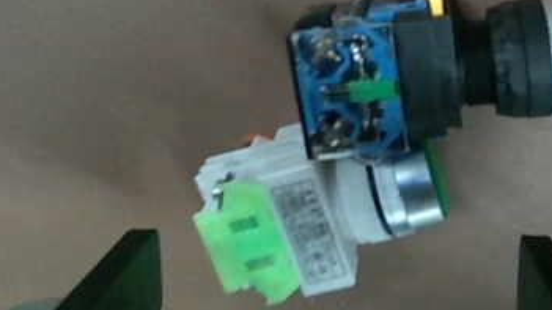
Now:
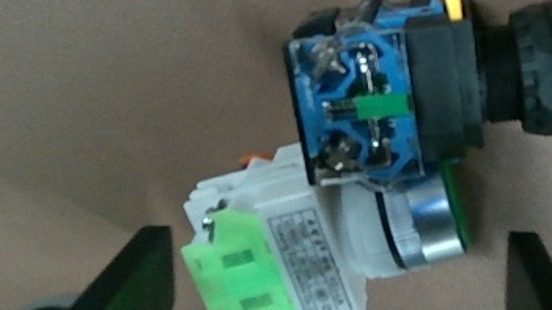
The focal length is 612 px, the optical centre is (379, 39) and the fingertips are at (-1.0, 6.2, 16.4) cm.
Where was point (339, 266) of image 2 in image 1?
[333, 231]
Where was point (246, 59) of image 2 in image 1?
[251, 46]
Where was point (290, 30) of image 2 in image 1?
[291, 22]
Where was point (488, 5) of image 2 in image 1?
[468, 1]
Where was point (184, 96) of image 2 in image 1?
[194, 80]
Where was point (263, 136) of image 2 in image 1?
[266, 115]
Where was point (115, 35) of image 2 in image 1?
[131, 24]
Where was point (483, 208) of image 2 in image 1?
[462, 181]
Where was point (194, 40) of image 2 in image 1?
[203, 29]
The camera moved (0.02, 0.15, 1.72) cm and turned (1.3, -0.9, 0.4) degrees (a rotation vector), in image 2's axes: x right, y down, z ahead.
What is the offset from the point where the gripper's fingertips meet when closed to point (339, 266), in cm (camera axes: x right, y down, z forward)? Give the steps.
In image 1: (333, 231)
Lens distortion: small
Corrected for the turn = (333, 231) rotated by (-1.3, 0.9, -0.4) degrees = (344, 246)
Parallax in y = 246 - 266 = -20 px
Pixels from centre = 246 - 39 = 207 px
Depth = (focal length * move down - pixels from centre * move ahead) / parallax = (612 * 0.15 - 207 * 1.72) / (-20) = (91.8 - 356.04) / (-20) = -264.24 / (-20) = 13.2 cm
Right of the camera = (x - centre x) * depth / focal length = (339 - 379) * 13.2 / 612 = -0.9 cm
Down from the camera = (y - centre y) * depth / focal length = (266 - 39) * 13.2 / 612 = 4.9 cm
From the fingertips = (right, down, depth) - fingertips = (-0.9, 4.9, 13.2) - (-1.0, 6.2, 16.4) = (0.1, -1.3, -3.2) cm
Is that point where the fingertips would close? maybe
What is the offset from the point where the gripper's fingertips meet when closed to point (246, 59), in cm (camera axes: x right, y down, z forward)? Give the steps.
In image 1: (251, 46)
Lens distortion: small
Corrected for the turn = (251, 46) rotated by (-1.3, 0.9, -0.4) degrees = (261, 61)
Parallax in x = 261 - 246 = 15 px
Pixels from centre = 261 - 379 = -118 px
Depth = (focal length * move right - pixels from centre * move ahead) / parallax = (612 * 0.02 - (-118) * 1.72) / 15 = (12.24 - (-202.96)) / 15 = 215.2 / 15 = 14.3 cm
Right of the camera = (x - centre x) * depth / focal length = (246 - 379) * 14.3 / 612 = -3.1 cm
Down from the camera = (y - centre y) * depth / focal length = (59 - 39) * 14.3 / 612 = 0.5 cm
From the fingertips = (right, down, depth) - fingertips = (-3.1, 0.5, 14.3) - (-1.0, 6.2, 16.4) = (-2.1, -5.7, -2.1) cm
Is that point where the fingertips would close? no
